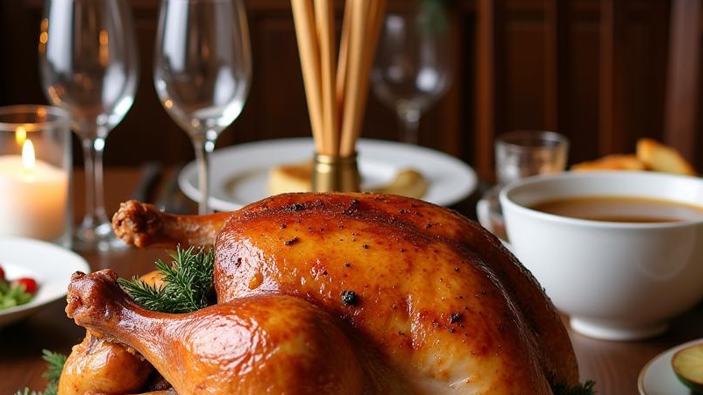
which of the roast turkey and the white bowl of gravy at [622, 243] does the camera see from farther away The white bowl of gravy is the more distant one.
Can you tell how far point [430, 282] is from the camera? 1.19 metres or so.
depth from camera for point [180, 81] It's about 1.83 metres away.
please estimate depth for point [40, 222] The camera is 1.90 metres from point [40, 222].
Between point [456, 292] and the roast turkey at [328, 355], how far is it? approx 0.10 metres
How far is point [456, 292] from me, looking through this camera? 1.18 metres, roughly.
